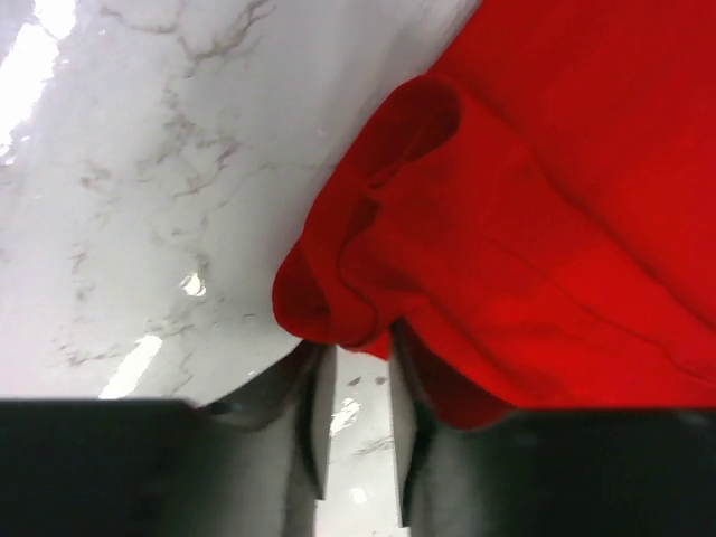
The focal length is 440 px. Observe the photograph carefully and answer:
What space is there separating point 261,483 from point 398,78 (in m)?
0.096

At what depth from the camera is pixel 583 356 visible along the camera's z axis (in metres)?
0.196

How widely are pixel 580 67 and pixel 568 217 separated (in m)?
0.048

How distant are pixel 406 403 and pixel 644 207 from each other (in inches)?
4.57

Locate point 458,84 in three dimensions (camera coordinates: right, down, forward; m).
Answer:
(0.023, -0.046, 0.108)

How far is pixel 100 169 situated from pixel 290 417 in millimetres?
74

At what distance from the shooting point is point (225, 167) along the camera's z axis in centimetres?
11.0

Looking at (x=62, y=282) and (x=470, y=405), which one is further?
(x=62, y=282)

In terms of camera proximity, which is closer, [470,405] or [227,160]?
[470,405]

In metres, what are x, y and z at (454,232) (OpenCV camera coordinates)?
(0.027, -0.011, 0.130)

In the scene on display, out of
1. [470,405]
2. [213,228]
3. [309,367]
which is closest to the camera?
[470,405]

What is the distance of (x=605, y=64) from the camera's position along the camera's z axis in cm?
12.1

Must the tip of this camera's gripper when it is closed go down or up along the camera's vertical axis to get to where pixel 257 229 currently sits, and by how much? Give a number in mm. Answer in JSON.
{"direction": "up", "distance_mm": 30}

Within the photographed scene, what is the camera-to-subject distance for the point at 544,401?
0.690 feet

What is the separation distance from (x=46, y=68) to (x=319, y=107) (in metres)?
0.057

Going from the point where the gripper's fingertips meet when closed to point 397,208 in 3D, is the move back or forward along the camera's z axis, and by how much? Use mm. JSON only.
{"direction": "back", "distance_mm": 28}

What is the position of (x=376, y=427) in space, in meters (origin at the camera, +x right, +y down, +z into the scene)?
(0.005, 0.071, 0.197)

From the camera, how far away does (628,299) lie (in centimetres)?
18.0

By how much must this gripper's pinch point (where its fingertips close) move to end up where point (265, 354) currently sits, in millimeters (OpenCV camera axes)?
(-32, 10, 0)

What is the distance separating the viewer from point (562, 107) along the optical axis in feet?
0.409

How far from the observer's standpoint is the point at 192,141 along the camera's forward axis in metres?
0.104

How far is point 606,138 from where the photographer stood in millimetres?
134

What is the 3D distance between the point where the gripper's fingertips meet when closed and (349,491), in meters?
0.119

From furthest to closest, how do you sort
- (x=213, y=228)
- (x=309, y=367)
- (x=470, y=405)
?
(x=213, y=228)
(x=309, y=367)
(x=470, y=405)

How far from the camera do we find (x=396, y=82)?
0.364ft

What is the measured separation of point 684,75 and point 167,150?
0.483 ft

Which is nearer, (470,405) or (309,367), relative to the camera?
(470,405)
